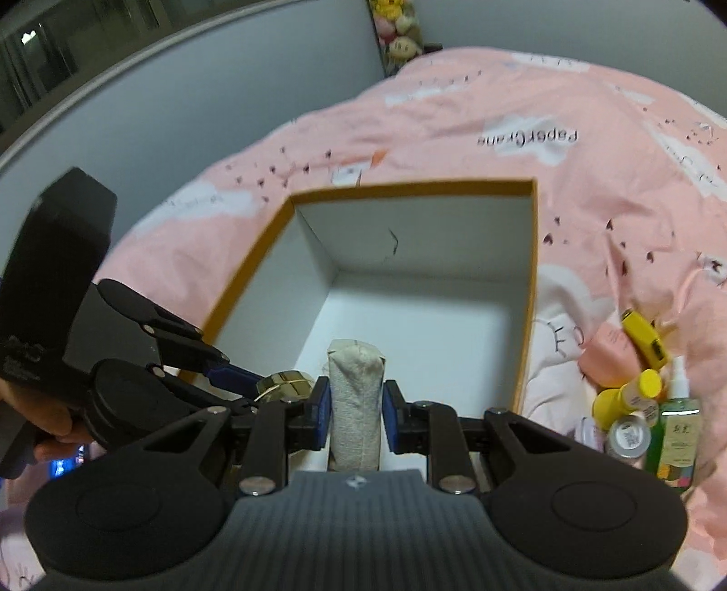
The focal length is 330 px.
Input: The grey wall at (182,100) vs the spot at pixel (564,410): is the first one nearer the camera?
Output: no
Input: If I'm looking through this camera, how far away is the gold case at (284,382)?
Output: 20.9 centimeters
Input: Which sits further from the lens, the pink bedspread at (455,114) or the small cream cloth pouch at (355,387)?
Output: the pink bedspread
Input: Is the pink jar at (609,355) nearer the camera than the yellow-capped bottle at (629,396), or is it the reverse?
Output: the yellow-capped bottle
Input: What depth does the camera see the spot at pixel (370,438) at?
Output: 12.6 centimeters
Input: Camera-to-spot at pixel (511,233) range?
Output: 23.4 centimeters
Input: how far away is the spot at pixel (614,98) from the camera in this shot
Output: 37.5 centimeters
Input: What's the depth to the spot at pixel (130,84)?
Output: 79.0 centimeters
